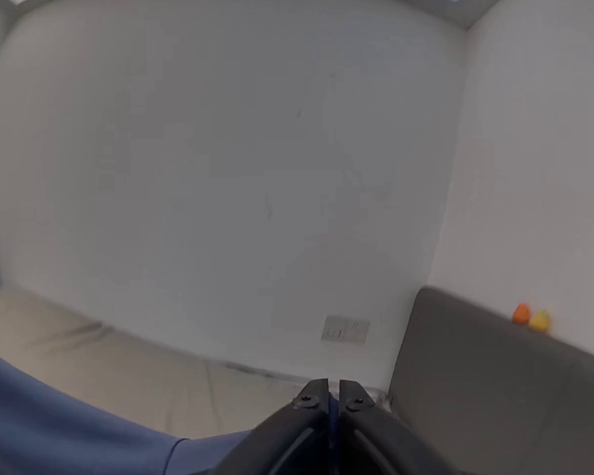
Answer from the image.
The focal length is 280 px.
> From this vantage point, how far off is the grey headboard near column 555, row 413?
Approximately 30.3 centimetres.
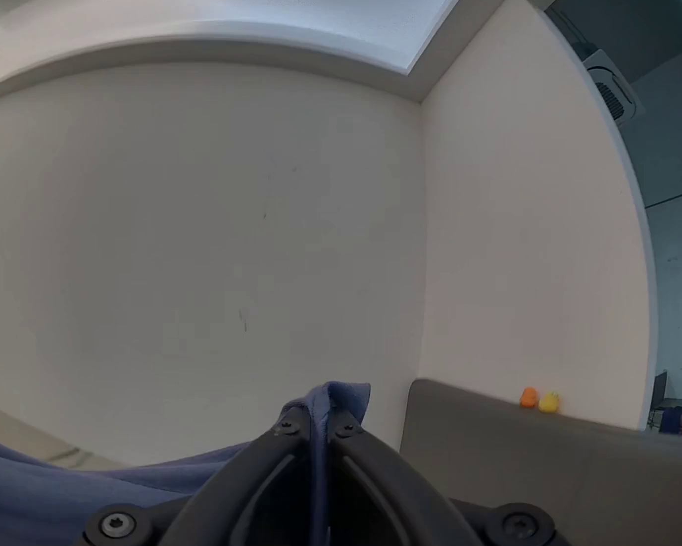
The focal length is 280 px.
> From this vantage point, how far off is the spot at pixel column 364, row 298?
Approximately 102.6 centimetres.
